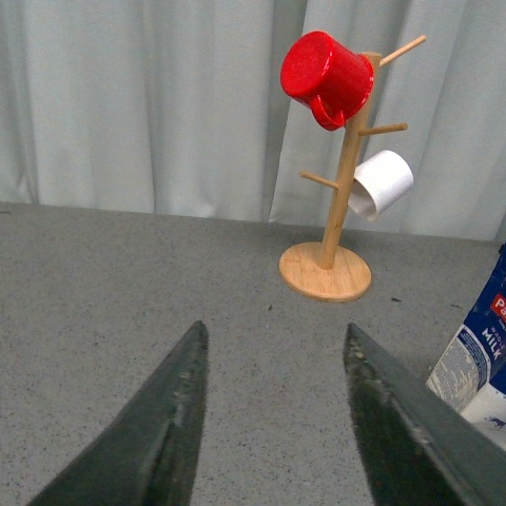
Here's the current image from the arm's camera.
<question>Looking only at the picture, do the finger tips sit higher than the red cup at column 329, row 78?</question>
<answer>No.</answer>
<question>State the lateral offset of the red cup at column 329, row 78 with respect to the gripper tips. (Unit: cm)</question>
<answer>It comes to 8.4 cm right.</answer>
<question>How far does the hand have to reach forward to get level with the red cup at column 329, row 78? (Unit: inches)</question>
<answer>That'd be 13.8 in.</answer>
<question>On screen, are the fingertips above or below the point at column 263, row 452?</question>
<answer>In the photo, the fingertips are above the point at column 263, row 452.</answer>
